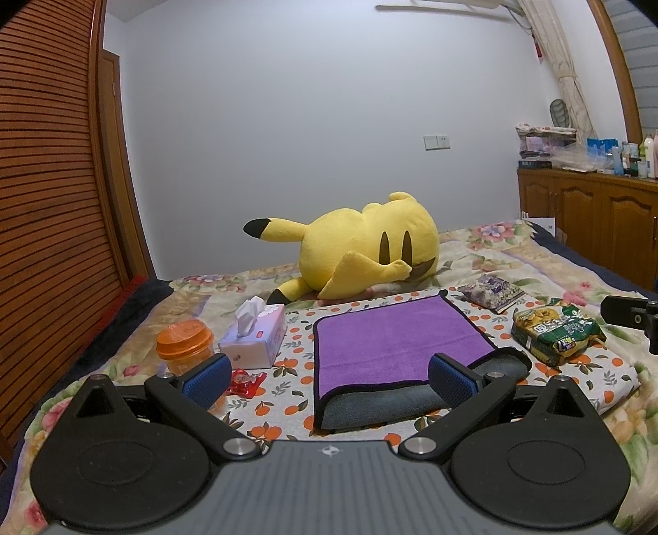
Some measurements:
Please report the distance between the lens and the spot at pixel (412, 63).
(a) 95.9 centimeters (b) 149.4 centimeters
b
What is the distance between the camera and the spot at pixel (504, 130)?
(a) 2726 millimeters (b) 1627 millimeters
b
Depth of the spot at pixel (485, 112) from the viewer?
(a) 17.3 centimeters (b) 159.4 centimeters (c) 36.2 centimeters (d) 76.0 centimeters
b
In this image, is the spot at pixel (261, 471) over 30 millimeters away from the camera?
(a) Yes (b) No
a
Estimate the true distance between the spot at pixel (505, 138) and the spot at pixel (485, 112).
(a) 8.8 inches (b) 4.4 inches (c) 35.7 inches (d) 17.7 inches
a
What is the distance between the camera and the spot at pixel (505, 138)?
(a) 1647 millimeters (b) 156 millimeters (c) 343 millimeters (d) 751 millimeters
a
